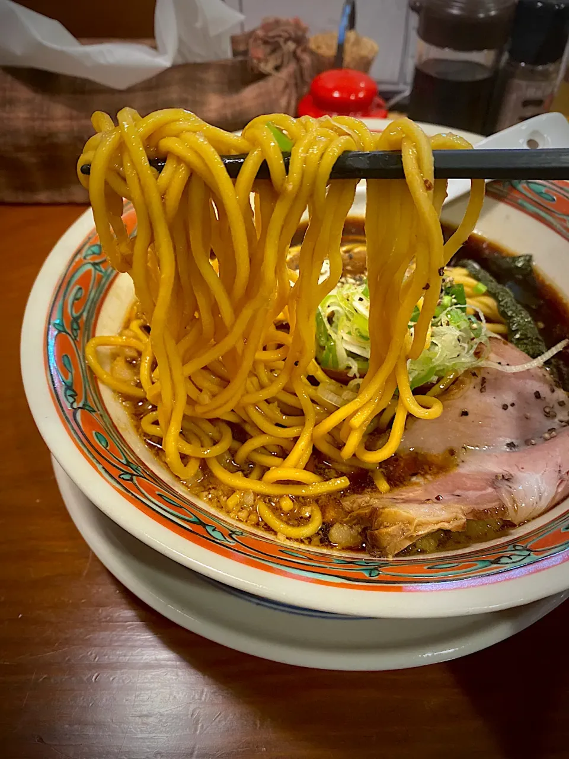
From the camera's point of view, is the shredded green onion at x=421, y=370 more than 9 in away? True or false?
True
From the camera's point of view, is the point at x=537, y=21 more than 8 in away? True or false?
True
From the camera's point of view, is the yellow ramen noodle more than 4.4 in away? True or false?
True
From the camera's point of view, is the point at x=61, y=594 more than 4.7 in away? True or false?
True
